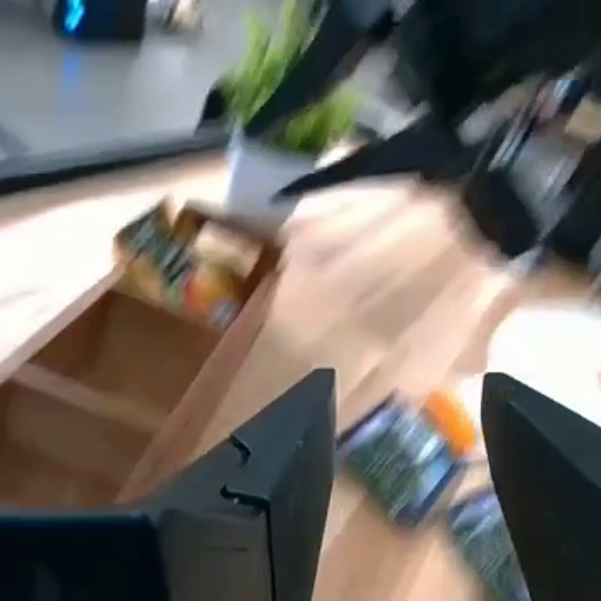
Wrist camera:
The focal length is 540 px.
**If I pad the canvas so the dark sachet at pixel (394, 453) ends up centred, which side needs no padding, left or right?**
Left

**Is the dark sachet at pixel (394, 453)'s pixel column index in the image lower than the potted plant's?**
No

